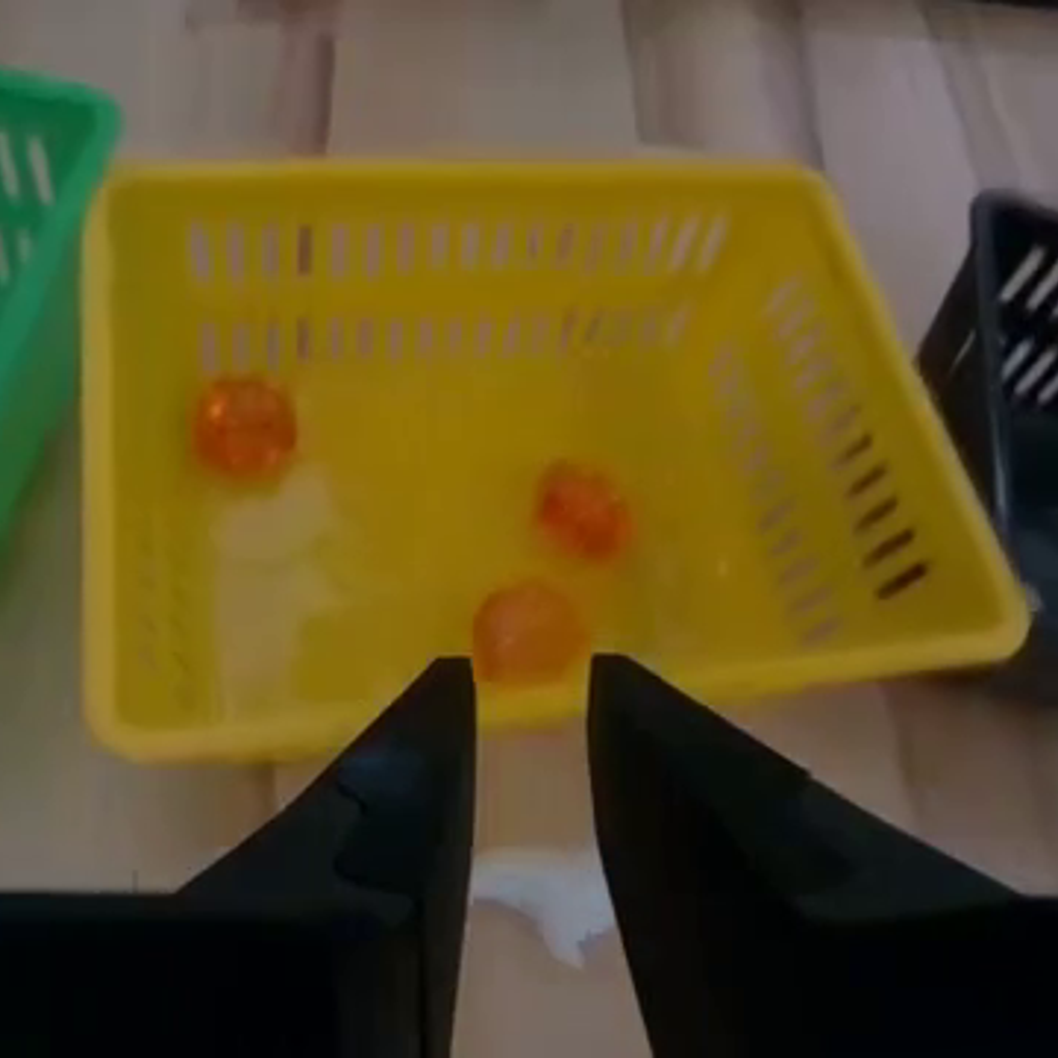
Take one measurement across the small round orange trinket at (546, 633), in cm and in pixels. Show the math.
Actual span ≈ 2.4 cm
Opposite edges: (474, 633), (586, 633)
Span in the image = 586 - 474 = 112 px
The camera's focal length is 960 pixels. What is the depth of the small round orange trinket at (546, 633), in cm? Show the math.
Depth = focal length × actual span / span in the image = 960 × 2.4 / 112 = 20.6 cm
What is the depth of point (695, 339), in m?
0.233
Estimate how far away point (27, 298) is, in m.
0.159
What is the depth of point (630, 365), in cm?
23.9
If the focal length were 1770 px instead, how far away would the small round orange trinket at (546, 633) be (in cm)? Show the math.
Depth = focal length × actual span / span in the image = 1770 × 2.4 / 112 = 37.9 cm
